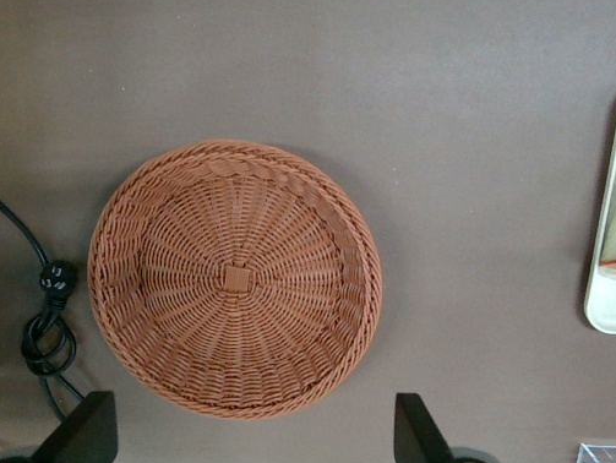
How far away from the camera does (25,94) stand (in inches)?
18.90

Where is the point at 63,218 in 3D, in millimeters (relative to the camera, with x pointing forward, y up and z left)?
(510, 14, 268)

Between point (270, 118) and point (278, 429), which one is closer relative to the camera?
point (270, 118)

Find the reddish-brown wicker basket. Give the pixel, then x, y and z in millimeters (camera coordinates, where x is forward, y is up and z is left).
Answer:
(233, 278), at (506, -51, 80)

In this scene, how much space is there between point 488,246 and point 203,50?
1.164 feet

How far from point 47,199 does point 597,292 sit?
603mm

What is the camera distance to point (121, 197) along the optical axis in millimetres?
445

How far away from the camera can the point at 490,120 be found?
1.572ft

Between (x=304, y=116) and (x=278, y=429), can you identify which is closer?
(x=304, y=116)

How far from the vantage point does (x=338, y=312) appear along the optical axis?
50.7 centimetres

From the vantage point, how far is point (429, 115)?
1.571ft

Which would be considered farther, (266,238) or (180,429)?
(180,429)

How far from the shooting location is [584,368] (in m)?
0.543

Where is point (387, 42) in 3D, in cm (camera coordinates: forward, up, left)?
(46.4, 18.2, -7.6)

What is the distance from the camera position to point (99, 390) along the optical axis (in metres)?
0.560

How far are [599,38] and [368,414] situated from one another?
0.461 m

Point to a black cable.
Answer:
(48,320)

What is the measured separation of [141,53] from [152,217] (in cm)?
16.3

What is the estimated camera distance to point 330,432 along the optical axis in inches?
22.41
